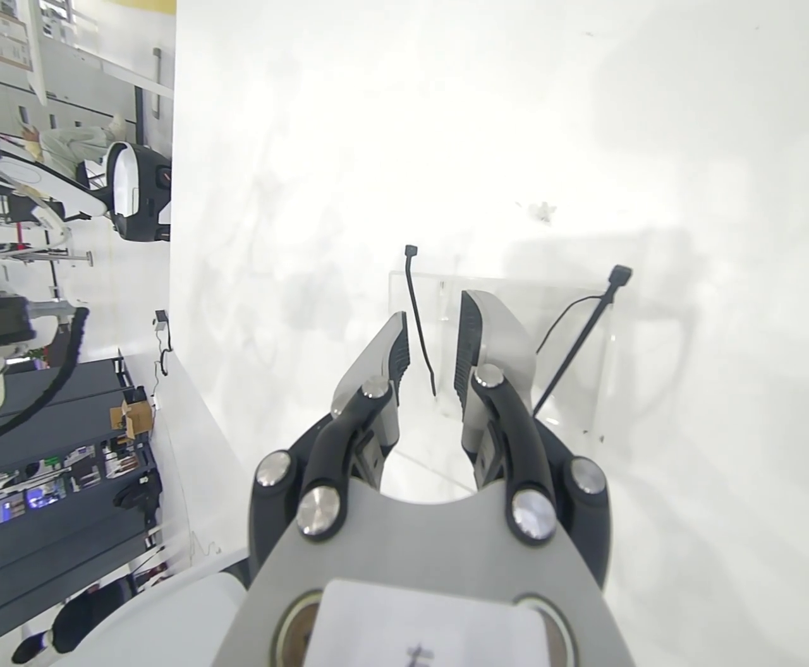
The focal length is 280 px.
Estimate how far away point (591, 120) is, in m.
0.116
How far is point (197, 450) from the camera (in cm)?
298.4
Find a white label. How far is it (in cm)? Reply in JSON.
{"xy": [366, 624], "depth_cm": 4.5}
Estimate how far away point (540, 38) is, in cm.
12.4
